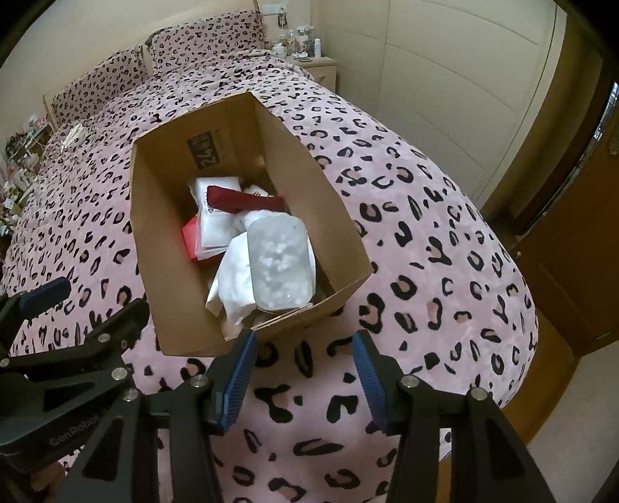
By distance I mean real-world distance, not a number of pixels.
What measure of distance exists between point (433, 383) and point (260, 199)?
0.298m

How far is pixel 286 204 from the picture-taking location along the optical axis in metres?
0.278

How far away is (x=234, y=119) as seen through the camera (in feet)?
0.794

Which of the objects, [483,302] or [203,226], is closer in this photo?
[203,226]

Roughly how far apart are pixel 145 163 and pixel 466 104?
102.2 centimetres

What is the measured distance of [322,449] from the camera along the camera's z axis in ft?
0.651

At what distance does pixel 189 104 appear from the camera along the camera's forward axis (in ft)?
2.119

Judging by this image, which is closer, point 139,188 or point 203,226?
point 139,188

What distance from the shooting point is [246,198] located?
24.3 centimetres

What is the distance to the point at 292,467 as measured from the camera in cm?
18.6

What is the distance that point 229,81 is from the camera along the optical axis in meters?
0.728

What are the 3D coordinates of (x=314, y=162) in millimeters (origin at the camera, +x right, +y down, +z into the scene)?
(4, -66, 172)

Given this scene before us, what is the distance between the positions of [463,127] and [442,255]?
30.63 inches

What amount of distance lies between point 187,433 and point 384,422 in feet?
0.195

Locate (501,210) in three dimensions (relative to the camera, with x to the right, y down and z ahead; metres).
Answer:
(1.046, -0.246, 1.003)

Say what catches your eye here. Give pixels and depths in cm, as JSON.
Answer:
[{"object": "bedside table", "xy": [323, 68], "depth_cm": 128.3}, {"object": "red packet", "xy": [192, 238], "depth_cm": 27.5}, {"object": "frosted plastic container", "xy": [279, 261], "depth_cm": 16.8}]

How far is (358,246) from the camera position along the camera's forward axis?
0.514 feet
